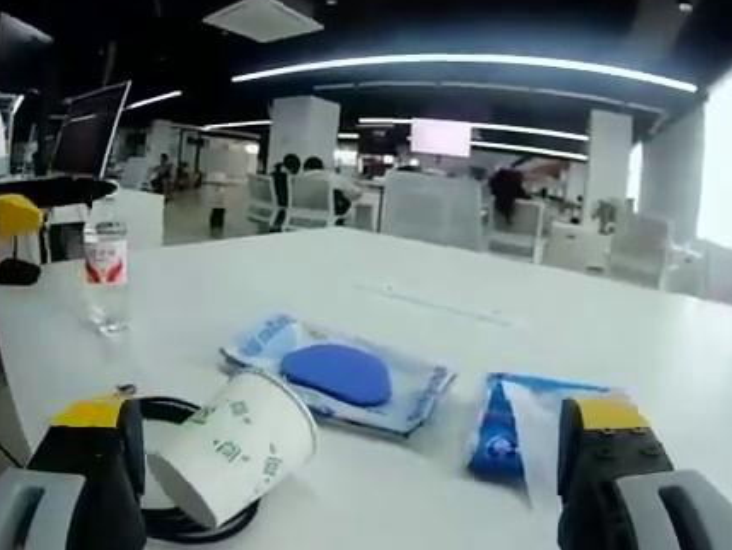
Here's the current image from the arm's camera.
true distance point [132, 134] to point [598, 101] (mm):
7349
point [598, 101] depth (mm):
4295
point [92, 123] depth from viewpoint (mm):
618
